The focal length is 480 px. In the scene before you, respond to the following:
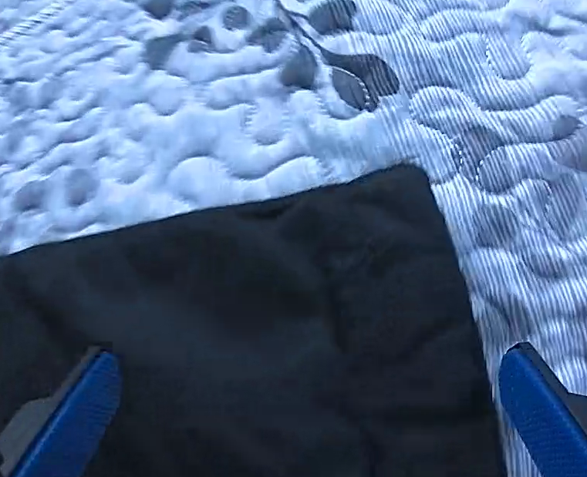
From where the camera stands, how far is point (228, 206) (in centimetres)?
16.9

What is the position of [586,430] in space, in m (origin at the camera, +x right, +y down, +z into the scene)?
(0.058, 0.040, 0.076)

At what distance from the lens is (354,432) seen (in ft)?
0.449

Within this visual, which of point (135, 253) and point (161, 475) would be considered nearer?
point (161, 475)

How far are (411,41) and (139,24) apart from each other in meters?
0.141

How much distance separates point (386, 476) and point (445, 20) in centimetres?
16.4

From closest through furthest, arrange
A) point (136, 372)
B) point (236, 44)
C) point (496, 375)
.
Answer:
1. point (496, 375)
2. point (136, 372)
3. point (236, 44)

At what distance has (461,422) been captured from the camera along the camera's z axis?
0.130m

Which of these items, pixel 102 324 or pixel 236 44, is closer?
pixel 102 324

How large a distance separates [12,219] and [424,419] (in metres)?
0.212

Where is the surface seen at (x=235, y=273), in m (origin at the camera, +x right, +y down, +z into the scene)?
(-0.019, 0.012, 0.157)

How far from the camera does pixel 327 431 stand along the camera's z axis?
0.138 meters

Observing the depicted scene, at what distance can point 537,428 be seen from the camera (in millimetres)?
95

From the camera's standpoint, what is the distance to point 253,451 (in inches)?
5.49

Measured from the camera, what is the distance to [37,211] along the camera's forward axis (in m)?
0.210

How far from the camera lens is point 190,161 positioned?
186 mm

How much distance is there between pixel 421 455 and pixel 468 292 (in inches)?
2.08

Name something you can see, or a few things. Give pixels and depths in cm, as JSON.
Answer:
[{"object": "pants", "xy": [278, 342], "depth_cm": 14.8}]
